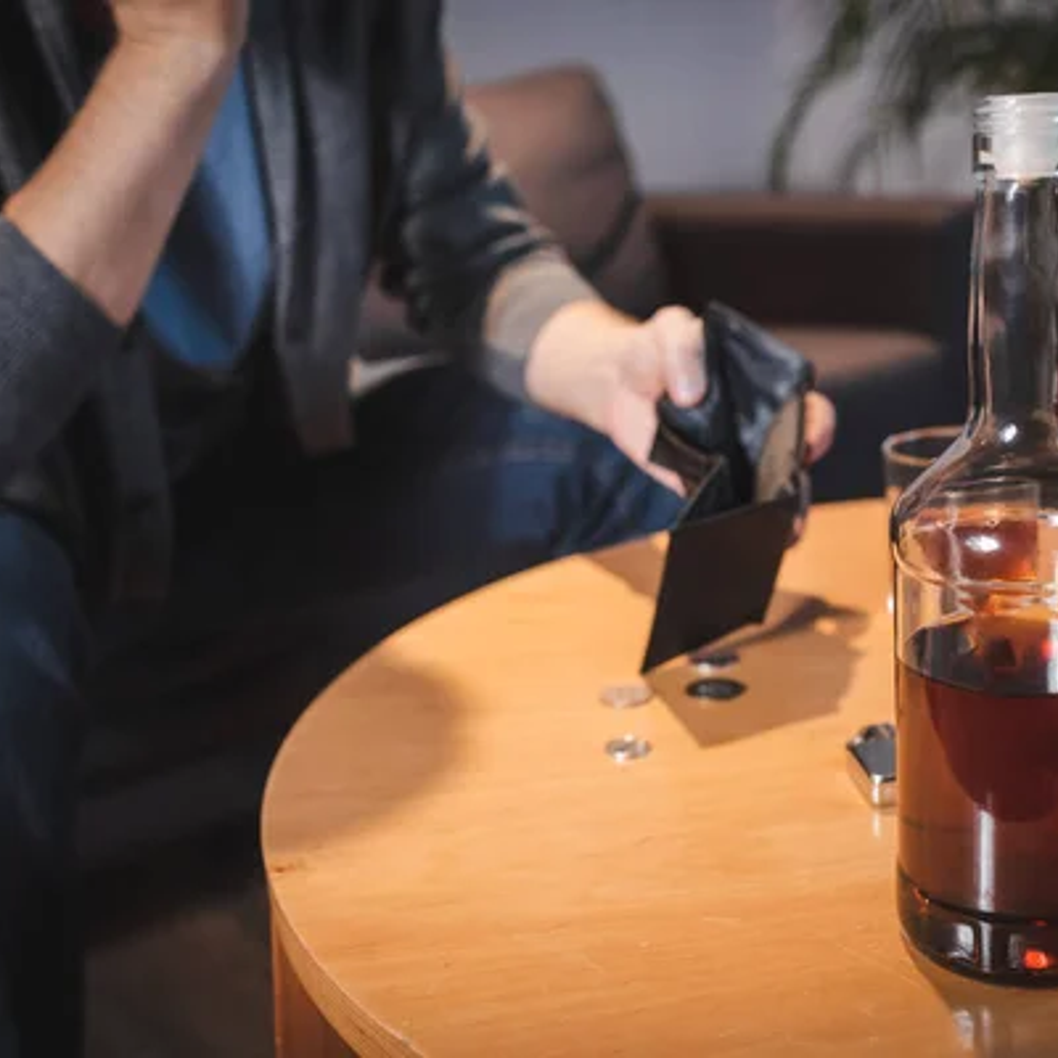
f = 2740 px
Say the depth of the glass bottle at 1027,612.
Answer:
Roughly 38.5 inches
